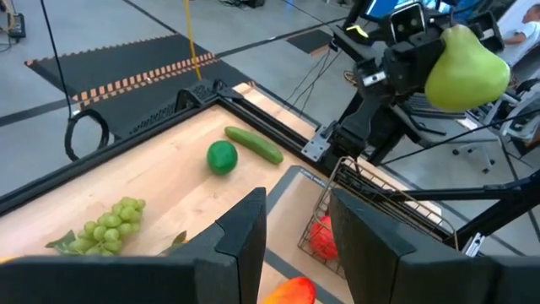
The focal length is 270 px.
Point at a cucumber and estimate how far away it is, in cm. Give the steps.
Location: (242, 136)
Opposite edges: (226, 127), (283, 159)
Span in the image = √((283 - 226)² + (159 - 127)²) = 65 px
Actual span ≈ 16.4 cm
Depth = focal length · actual span / span in the image = 270 · 16.4 / 65 = 68.1 cm
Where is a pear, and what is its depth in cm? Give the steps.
Location: (467, 81)
Opposite edges: (458, 110), (480, 43)
Span in the image = √((480 - 458)² + (110 - 43)²) = 71 px
Actual span ≈ 6.7 cm
Depth = focal length · actual span / span in the image = 270 · 6.7 / 71 = 25.5 cm
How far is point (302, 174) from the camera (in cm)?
70.4
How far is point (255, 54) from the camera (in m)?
3.205
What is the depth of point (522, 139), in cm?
297.9
